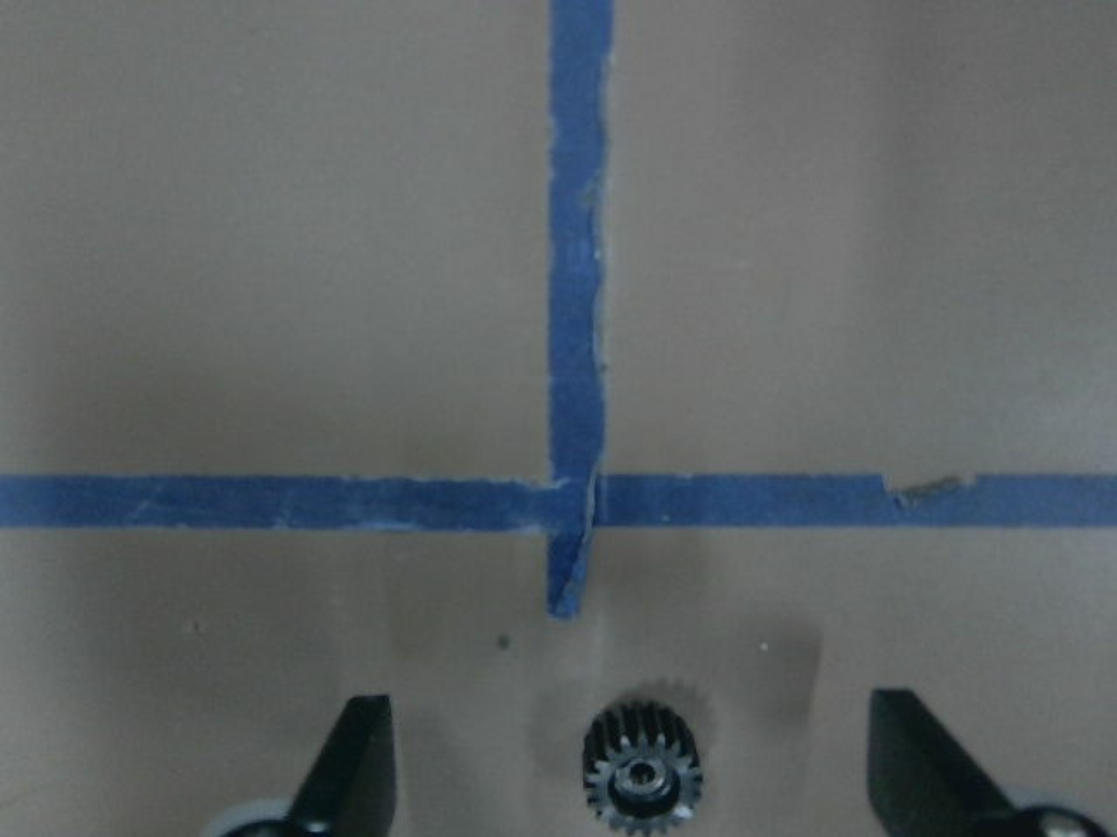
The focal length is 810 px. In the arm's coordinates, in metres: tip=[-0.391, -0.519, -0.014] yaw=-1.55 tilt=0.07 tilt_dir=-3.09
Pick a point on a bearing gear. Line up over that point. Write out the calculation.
Bearing gear: pixel (641, 771)
Where the gripper would land: (625, 711)
Offset right in the image: about 0.002 m
Offset up in the image: about -0.007 m
Image right, in the arm's axes = (cos(yaw), sin(yaw)) = (cos(-1.55), sin(-1.55)) = (0.021, -1.000)
Image up, in the arm's axes = (-sin(yaw), cos(yaw)) = (1.000, 0.021)
Move = offset right * image right + offset up * image up = 0.002 * (0.021, -1.000) + (-0.007) * (1.000, 0.021) = (-0.007, -0.002) m
Target = tip + move = (-0.391, -0.519) + (-0.007, -0.002) = (-0.398, -0.521) m
Length of the move = sqrt((-0.007)^2 + (-0.002)^2) = 0.007 m
Lined up already (within 0.02 m)? 0.007 < 0.02, so yes
